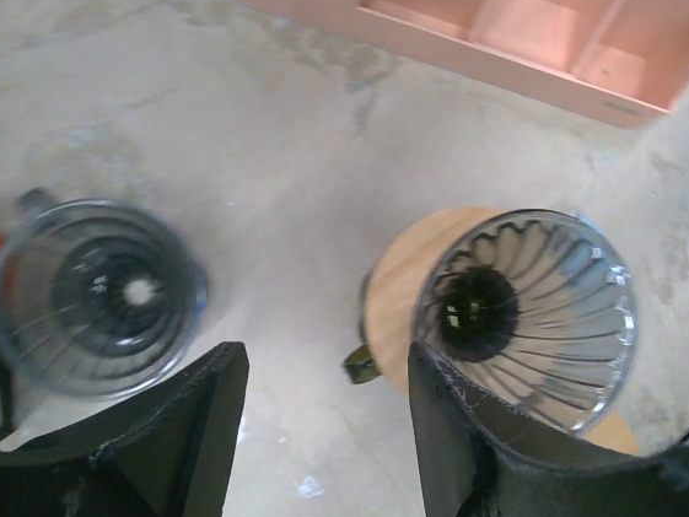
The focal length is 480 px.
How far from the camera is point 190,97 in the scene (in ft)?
1.115

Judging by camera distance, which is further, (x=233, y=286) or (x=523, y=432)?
(x=233, y=286)

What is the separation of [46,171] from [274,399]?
222 millimetres

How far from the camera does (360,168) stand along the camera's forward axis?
357mm

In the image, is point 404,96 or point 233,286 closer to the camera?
point 233,286

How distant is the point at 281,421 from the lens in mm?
343

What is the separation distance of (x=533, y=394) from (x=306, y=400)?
168 mm

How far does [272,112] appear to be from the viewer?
34.8 centimetres

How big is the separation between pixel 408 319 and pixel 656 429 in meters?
0.282

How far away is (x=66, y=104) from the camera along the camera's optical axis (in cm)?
32.7

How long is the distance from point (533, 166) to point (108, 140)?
0.316 metres

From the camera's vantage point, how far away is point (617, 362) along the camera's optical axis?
21.9cm

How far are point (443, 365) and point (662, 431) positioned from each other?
38.3 cm

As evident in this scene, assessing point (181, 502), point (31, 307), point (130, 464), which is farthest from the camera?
point (31, 307)

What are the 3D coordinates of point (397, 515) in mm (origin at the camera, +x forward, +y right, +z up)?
(354, 40, -195)

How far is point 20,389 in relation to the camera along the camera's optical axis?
317 mm

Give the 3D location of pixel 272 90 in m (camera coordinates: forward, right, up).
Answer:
(0.348, -0.052, 0.121)

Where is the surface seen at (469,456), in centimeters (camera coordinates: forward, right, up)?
(7.5, 2.0, -3.2)

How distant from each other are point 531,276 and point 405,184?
0.137m

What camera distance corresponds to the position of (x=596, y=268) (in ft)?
0.722

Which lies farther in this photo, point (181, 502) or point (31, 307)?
point (31, 307)

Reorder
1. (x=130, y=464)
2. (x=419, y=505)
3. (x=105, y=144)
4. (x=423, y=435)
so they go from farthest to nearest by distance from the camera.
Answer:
(x=419, y=505) > (x=105, y=144) > (x=423, y=435) > (x=130, y=464)

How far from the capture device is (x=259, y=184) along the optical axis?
13.59 inches
